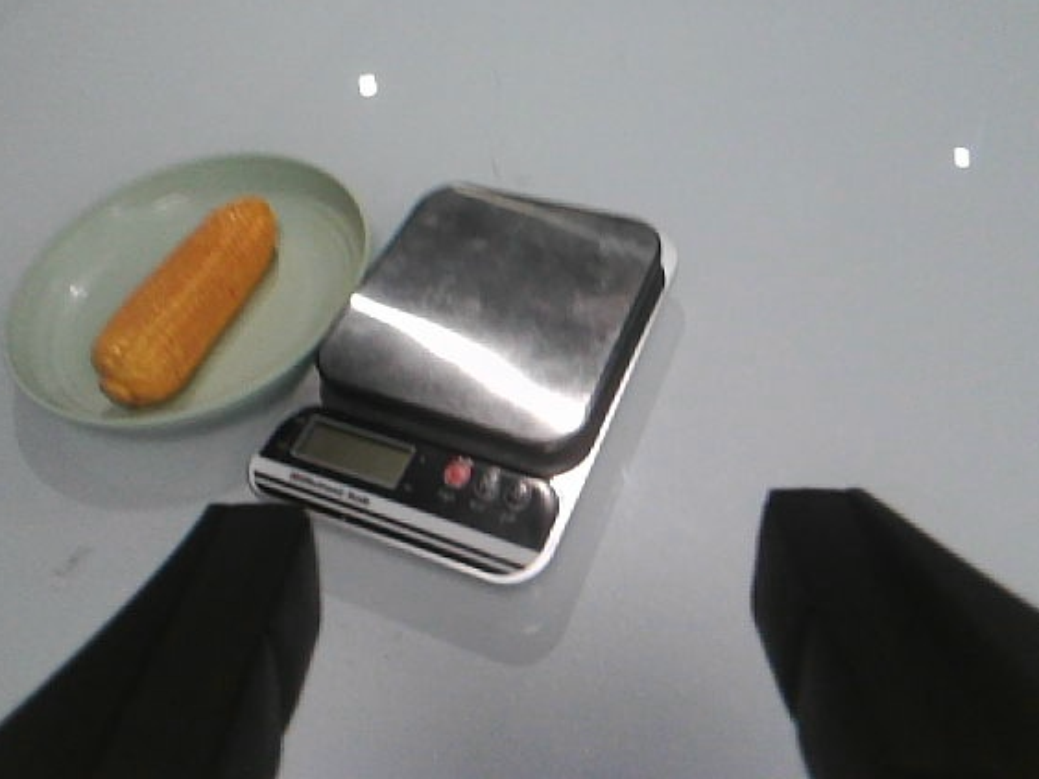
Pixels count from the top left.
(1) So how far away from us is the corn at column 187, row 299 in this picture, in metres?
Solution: Roughly 0.458 m
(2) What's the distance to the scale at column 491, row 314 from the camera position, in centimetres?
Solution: Roughly 42.7 cm
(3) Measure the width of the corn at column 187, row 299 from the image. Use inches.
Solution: Roughly 1.8 in
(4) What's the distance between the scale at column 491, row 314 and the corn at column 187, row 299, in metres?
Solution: Roughly 0.157 m
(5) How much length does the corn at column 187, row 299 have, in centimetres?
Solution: Roughly 13.4 cm
